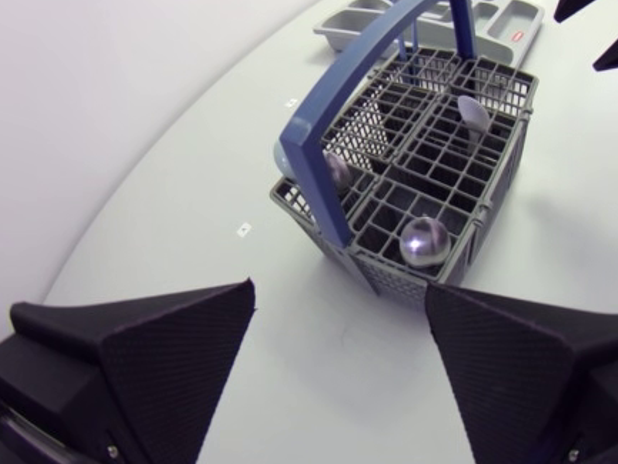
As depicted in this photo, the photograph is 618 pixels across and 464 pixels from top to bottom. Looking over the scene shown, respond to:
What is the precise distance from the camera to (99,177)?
0.566 meters

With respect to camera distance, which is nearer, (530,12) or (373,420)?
(373,420)

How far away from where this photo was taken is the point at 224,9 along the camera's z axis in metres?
0.573

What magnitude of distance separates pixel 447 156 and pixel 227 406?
0.321 m

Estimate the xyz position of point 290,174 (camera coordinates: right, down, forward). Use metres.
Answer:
(-0.014, -0.043, 0.244)

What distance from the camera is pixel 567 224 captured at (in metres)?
0.254

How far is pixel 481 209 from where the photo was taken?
0.182 meters

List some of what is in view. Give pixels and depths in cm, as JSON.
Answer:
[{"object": "basket", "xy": [416, 159], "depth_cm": 22.0}]

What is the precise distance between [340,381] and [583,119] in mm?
434

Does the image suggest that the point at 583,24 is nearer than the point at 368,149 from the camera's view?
No

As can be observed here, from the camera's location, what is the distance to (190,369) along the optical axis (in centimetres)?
7.1

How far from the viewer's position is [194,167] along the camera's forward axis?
51.4 centimetres

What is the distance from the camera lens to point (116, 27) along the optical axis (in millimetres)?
438

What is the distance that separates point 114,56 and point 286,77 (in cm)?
34.6

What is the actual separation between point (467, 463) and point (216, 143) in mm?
558

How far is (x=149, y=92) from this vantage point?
22.15 inches

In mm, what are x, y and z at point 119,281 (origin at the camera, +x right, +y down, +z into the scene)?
(-312, 86, 461)

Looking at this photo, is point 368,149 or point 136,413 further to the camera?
point 368,149
